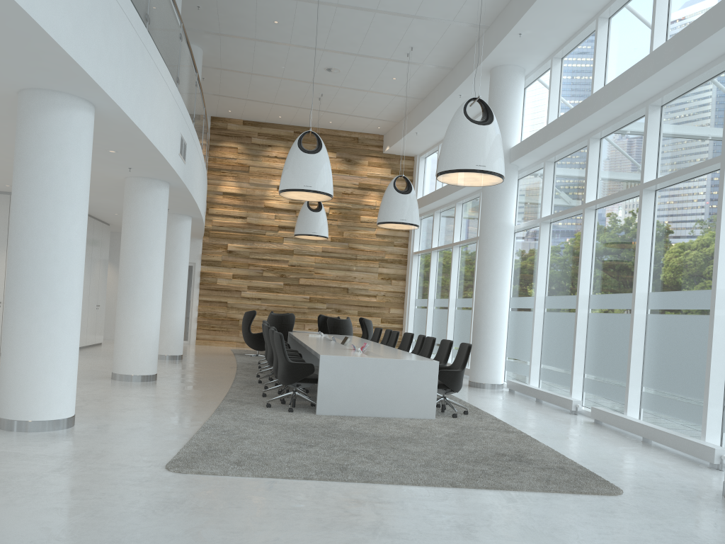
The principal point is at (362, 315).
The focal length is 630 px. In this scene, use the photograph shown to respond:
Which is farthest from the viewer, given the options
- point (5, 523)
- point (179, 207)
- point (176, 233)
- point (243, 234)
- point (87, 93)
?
point (243, 234)

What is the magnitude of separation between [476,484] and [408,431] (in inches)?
81.9

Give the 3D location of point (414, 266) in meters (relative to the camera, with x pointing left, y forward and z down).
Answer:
(-1.57, 18.97, -1.47)

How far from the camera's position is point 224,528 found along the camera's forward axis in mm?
3606

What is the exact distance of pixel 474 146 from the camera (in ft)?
25.2

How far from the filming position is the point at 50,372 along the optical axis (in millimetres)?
5756

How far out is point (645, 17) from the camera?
8649 mm

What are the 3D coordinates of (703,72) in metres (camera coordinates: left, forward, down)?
(-3.80, 7.01, -2.71)

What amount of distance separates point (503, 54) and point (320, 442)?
8.57 metres

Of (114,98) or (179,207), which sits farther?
(179,207)

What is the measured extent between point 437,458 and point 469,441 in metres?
0.99

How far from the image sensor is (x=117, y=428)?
20.0 feet

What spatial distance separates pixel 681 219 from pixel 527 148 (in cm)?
412

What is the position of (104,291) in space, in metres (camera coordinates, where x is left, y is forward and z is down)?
(6.58, 16.00, -0.61)

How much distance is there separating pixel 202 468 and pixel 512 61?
32.7 feet

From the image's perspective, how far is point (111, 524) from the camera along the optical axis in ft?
11.6

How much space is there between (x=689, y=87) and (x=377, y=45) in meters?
6.96

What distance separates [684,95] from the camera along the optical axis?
7616mm

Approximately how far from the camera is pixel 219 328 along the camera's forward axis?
18489 millimetres

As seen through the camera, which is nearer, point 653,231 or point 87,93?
point 87,93

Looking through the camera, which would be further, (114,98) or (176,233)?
(176,233)

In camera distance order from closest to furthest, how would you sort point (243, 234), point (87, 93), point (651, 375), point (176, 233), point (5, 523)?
point (5, 523) → point (87, 93) → point (651, 375) → point (176, 233) → point (243, 234)

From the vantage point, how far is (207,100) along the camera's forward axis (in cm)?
1692
